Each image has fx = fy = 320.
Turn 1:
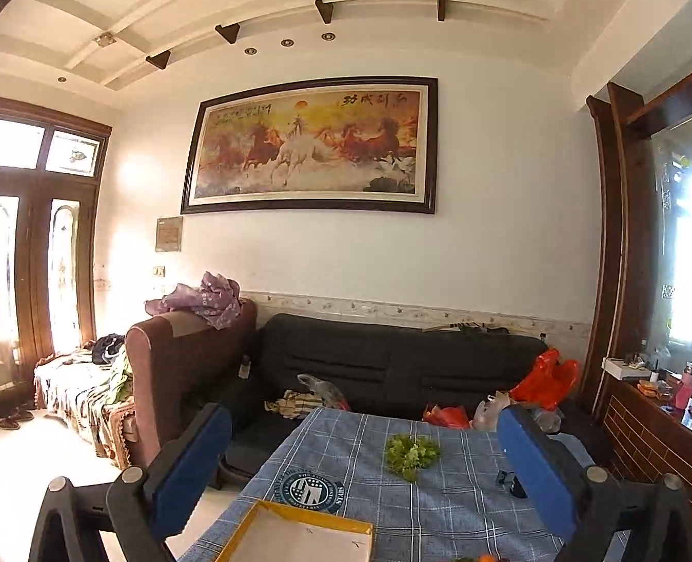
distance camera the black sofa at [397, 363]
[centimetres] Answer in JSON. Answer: {"result_cm": 172}
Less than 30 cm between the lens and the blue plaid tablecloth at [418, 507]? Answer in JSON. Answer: {"result": false}
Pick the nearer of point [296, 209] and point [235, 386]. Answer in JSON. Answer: {"result": "point [235, 386]"}
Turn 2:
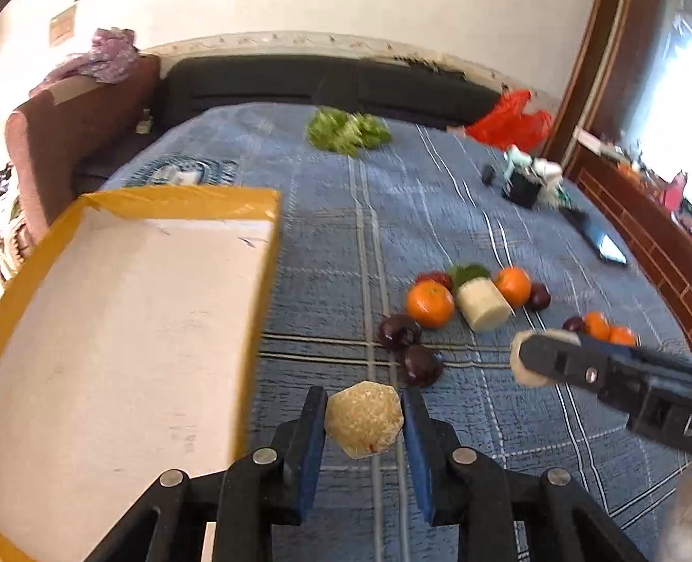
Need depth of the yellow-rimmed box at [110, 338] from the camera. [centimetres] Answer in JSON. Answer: {"result_cm": 18}
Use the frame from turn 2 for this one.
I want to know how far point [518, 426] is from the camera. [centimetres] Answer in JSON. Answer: {"result_cm": 18}
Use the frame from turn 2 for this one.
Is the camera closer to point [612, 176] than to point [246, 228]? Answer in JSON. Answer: {"result": false}
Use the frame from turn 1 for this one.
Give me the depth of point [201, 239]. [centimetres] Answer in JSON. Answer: {"result_cm": 227}
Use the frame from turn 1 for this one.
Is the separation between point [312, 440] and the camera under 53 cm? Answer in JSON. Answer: {"result": false}
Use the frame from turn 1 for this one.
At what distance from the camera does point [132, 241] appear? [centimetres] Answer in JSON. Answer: {"result_cm": 244}
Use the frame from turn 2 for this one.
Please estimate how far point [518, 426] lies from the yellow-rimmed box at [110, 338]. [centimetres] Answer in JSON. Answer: {"result_cm": 30}
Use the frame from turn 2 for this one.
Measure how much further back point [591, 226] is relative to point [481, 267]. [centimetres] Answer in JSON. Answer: {"result_cm": 18}
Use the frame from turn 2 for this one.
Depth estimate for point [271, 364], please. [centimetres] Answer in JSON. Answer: {"result_cm": 19}
